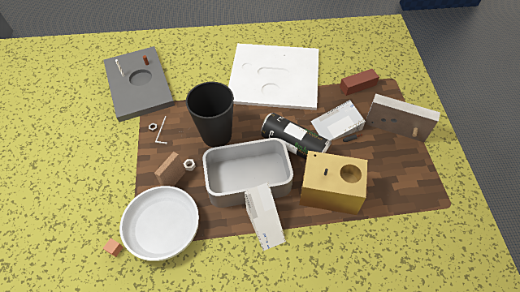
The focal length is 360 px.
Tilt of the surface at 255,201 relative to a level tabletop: 45°
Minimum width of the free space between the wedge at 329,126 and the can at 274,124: 2cm
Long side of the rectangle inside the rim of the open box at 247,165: 14cm
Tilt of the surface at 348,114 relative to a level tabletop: 18°
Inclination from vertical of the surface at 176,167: 0°
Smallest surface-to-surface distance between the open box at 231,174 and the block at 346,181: 2cm
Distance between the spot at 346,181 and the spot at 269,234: 16cm
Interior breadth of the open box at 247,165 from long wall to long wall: 9cm
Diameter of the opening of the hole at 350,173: 4cm
